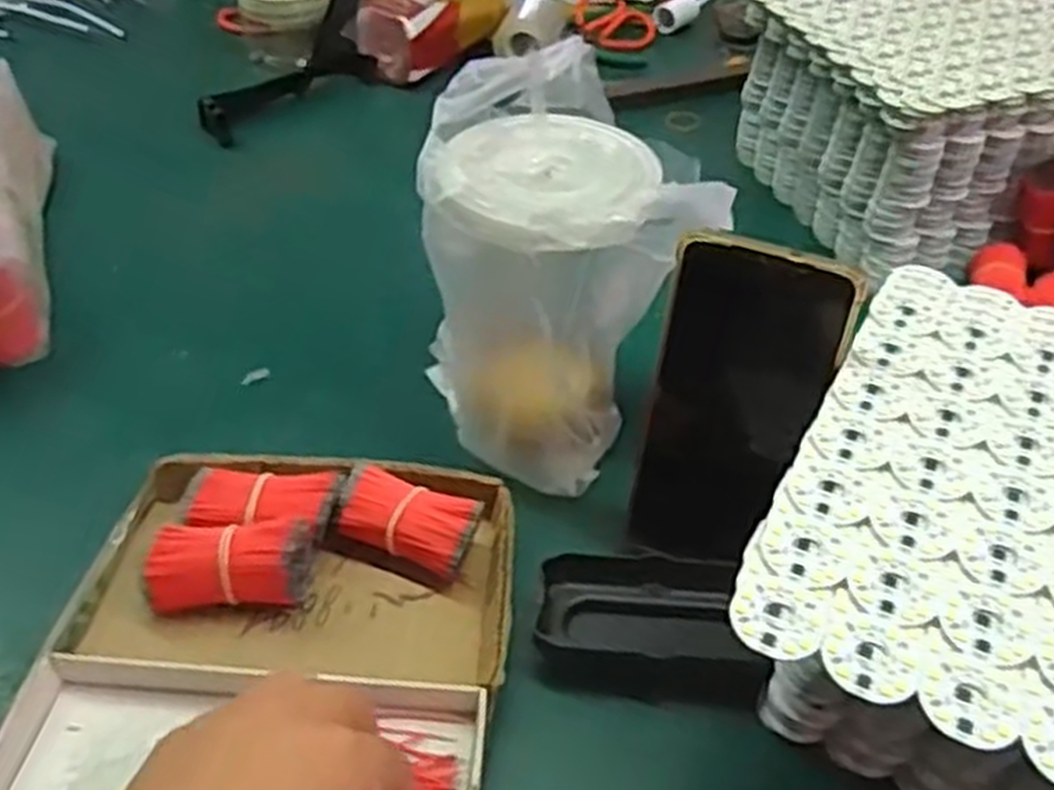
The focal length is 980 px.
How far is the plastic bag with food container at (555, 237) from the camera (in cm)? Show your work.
Edge pixels: (575, 34), (575, 498)
Real size ≈ 24.4 cm
Apparent size = 498 - 34 = 464 px
Depth = focal length · real size / apparent size = 980 · 24.4 / 464 = 51.5 cm
